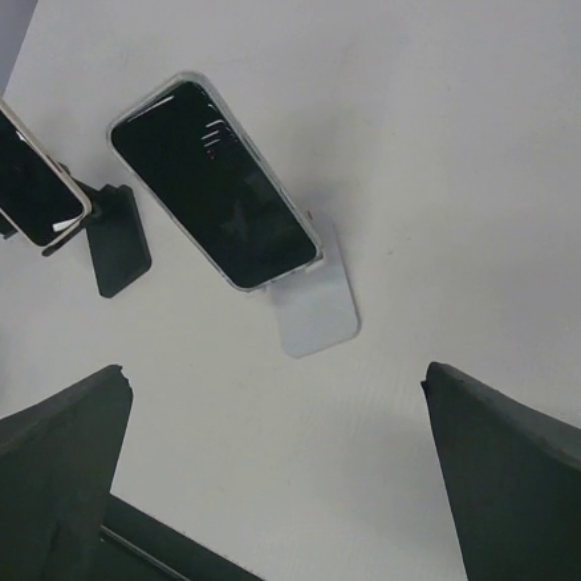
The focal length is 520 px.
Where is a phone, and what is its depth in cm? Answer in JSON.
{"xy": [182, 142], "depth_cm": 30.6}
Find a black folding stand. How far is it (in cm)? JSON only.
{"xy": [120, 255], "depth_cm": 53.5}
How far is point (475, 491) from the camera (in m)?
0.112
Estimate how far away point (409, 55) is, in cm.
42.0
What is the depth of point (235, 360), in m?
0.438
